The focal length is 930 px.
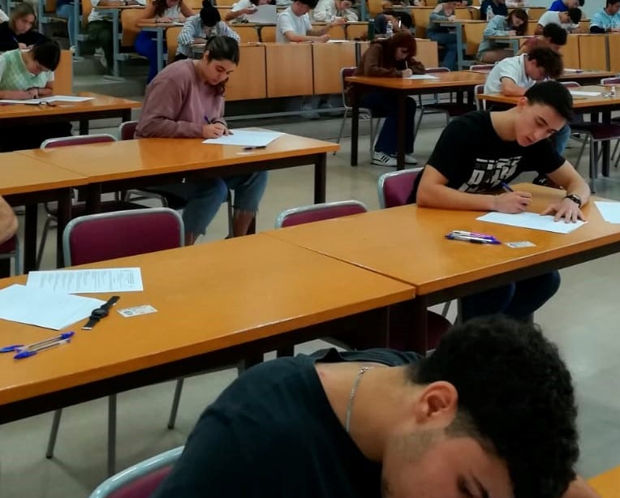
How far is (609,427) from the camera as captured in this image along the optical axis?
3078 mm

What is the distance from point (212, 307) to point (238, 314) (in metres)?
0.07

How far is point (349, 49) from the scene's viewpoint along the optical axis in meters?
8.32

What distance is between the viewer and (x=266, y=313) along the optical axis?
2.07 meters

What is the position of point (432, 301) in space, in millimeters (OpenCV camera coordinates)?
(314, 135, 2392)

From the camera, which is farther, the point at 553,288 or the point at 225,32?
the point at 225,32

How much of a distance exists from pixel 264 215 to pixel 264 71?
2.55 metres

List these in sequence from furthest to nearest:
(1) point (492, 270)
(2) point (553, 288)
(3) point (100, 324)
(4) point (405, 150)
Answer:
1. (4) point (405, 150)
2. (2) point (553, 288)
3. (1) point (492, 270)
4. (3) point (100, 324)

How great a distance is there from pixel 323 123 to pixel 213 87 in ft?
14.5

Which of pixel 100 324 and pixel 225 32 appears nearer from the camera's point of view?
pixel 100 324

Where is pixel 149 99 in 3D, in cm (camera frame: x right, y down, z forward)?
(-73, -69, 428)

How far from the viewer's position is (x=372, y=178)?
22.1 ft

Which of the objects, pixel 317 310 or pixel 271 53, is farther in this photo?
pixel 271 53

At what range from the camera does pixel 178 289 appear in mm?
2219

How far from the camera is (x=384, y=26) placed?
9906 mm

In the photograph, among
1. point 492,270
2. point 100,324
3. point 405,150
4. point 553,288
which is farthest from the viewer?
point 405,150

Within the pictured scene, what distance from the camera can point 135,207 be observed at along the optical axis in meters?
3.85

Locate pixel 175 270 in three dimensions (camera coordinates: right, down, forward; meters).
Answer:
(-0.34, 0.05, 2.36)

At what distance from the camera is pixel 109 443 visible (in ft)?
8.52

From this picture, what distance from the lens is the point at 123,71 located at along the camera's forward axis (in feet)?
31.0

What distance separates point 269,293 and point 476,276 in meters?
0.59

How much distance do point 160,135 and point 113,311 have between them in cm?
232

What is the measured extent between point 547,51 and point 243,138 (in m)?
1.96
